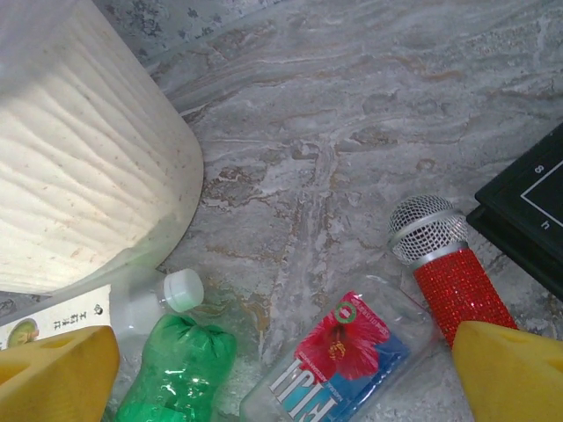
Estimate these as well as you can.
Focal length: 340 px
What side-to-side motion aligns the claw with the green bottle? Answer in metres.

0.061 m to the left

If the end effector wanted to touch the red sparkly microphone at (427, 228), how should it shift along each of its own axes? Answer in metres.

0.086 m to the right, 0.025 m down, 0.112 m forward

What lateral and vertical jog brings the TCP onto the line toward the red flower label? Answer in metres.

0.031 m to the right, 0.079 m down

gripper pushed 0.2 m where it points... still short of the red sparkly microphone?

no

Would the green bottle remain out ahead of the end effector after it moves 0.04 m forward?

yes

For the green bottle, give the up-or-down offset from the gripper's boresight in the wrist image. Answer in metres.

0.106 m down

